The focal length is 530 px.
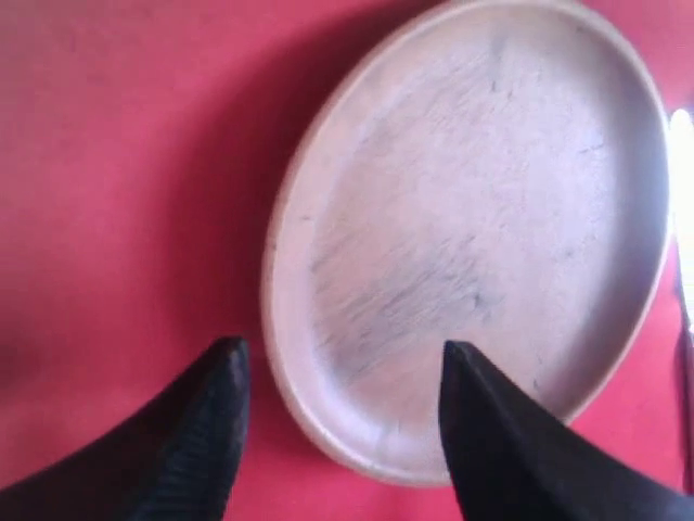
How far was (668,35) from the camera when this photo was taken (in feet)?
0.632

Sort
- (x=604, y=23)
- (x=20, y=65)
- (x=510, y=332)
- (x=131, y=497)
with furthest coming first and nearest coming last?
(x=510, y=332) → (x=604, y=23) → (x=20, y=65) → (x=131, y=497)

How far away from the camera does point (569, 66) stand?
16.6 cm

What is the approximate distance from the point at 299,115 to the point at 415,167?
0.126ft

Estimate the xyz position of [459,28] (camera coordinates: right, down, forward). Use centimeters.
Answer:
(3.0, -5.4, 14.0)

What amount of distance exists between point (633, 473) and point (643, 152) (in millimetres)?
152

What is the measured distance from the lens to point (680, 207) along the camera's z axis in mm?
218

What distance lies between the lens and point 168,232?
129 millimetres

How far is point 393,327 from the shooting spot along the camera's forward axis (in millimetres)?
165

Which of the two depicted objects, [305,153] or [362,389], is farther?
[362,389]

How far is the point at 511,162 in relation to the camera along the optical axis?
0.167 m

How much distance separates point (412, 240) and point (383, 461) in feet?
0.228

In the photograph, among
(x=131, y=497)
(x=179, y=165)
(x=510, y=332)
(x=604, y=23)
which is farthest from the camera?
(x=510, y=332)

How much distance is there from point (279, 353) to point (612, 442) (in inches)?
7.01

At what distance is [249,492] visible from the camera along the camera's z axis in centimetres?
16.1

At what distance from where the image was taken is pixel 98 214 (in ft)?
0.393

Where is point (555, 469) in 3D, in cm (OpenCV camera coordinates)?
(2.8, 3.1, 7.1)

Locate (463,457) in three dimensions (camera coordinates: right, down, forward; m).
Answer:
(0.022, 0.042, 0.102)

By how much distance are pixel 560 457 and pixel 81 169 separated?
4.15 inches

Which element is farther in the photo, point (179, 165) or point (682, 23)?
point (682, 23)

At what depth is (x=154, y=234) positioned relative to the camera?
0.417ft

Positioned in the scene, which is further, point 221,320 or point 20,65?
point 221,320

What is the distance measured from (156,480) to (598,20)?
166 mm
